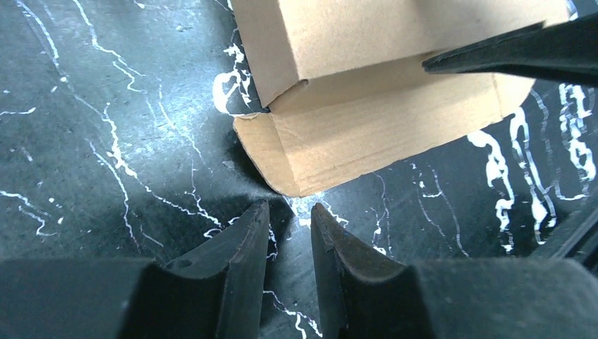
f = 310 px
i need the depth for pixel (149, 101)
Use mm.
approx. 140mm
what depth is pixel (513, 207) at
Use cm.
approx. 23.1cm
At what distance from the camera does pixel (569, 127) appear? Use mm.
approx. 261mm
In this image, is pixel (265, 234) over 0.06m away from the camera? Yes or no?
yes
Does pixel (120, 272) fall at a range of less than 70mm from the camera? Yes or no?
yes
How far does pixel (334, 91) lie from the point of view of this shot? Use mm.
approx. 145mm
